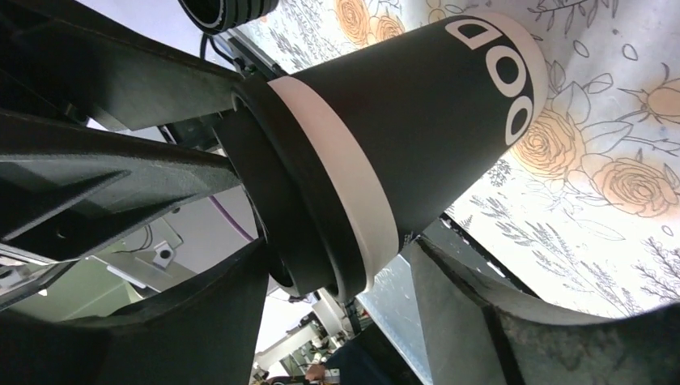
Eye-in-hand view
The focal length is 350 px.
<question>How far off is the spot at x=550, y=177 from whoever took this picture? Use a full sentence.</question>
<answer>By my estimate, the spot at x=550, y=177 is 16.8 centimetres from the camera.</answer>
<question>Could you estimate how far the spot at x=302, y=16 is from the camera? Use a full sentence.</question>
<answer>Looking through the camera, the spot at x=302, y=16 is about 29.6 centimetres away.</answer>
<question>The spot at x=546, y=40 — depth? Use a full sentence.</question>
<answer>The depth of the spot at x=546, y=40 is 13.5 centimetres.</answer>
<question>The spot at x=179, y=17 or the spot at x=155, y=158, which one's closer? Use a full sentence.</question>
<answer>Measured from the camera, the closer of the spot at x=155, y=158 and the spot at x=179, y=17 is the spot at x=155, y=158.</answer>
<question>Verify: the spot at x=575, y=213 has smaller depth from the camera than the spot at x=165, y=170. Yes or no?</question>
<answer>No</answer>
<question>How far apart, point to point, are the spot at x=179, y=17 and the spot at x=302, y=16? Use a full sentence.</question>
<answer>distance from the spot at x=179, y=17 to the spot at x=302, y=16 is roughly 46.8 centimetres</answer>
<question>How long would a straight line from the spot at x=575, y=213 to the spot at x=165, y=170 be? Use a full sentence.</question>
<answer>The straight-line distance between the spot at x=575, y=213 and the spot at x=165, y=170 is 17.9 centimetres.</answer>
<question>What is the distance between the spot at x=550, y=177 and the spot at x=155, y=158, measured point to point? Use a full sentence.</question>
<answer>The spot at x=155, y=158 lies at a distance from the spot at x=550, y=177 of about 17.0 centimetres.</answer>
